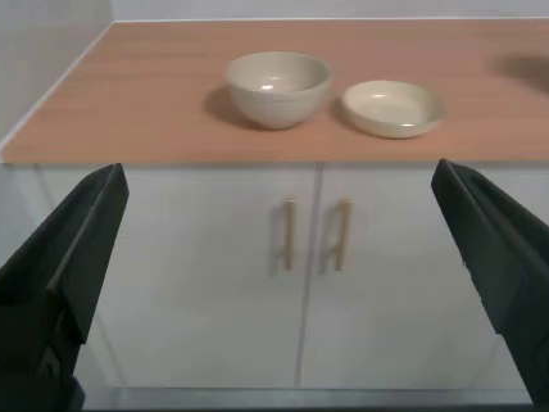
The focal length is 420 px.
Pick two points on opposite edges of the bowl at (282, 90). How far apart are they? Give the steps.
Real size: about 11.6 cm
Opposite edges: (230, 90), (326, 90)
Apparent size = 326 - 230 = 96 px
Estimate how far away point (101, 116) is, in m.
0.564
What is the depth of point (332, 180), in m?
0.560
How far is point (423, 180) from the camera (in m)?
0.561
